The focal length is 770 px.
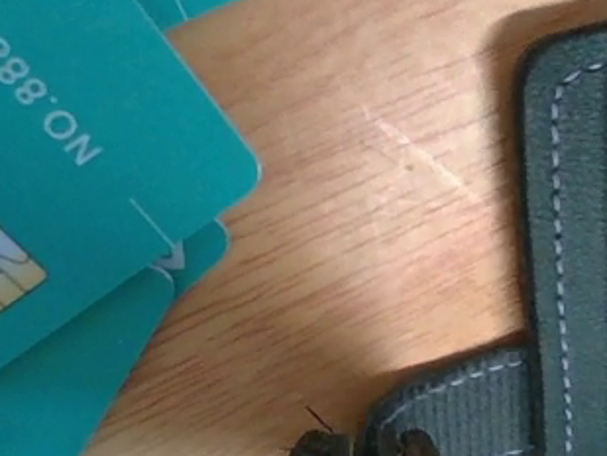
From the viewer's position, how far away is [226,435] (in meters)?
0.098

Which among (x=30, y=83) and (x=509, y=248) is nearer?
(x=30, y=83)

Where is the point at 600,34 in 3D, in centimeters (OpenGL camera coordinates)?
(3.1, 2.0, -7.8)

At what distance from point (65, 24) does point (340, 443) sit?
5.4 centimetres

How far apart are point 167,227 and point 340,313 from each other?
0.026 meters

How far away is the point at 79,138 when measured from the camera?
7.2 centimetres

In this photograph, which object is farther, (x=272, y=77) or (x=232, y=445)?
(x=232, y=445)

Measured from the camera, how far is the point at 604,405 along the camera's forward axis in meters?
0.101

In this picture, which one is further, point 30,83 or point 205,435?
point 205,435

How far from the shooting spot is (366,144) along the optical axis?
0.083 meters

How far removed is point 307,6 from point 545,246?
0.130ft

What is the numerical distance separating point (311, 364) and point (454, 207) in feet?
0.086

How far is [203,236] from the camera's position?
8.4 cm

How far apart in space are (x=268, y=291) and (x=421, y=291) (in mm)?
19

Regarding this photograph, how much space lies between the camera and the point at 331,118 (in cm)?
8.1

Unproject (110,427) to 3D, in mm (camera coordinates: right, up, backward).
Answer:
(-23, -24, -94)

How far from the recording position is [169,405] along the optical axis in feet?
0.309

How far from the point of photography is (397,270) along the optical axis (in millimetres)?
92

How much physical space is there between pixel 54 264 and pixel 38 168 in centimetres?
1.0

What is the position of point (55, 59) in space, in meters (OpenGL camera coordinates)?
(-0.022, 0.015, -0.068)

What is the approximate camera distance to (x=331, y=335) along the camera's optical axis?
0.309 feet
